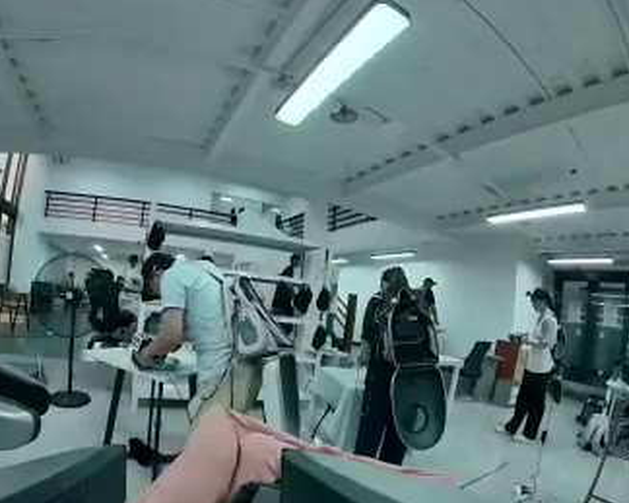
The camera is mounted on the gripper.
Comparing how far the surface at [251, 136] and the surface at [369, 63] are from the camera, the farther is the surface at [251, 136].
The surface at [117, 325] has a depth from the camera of 3.00 metres.
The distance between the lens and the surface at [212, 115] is 2.69 metres.
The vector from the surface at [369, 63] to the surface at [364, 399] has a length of 2.30 metres.
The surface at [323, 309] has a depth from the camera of 3.29 metres.
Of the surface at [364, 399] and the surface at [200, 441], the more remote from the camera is the surface at [364, 399].
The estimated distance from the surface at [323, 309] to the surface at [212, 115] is 2.31 metres.
